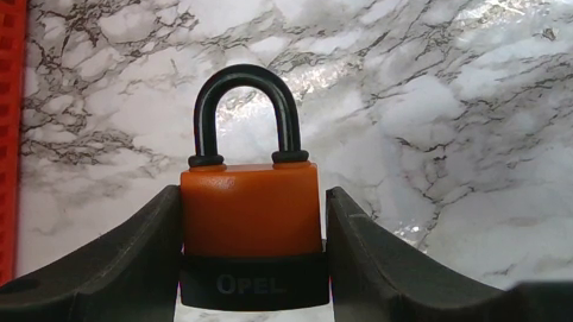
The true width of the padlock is 4 cm.
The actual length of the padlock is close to 7 cm.
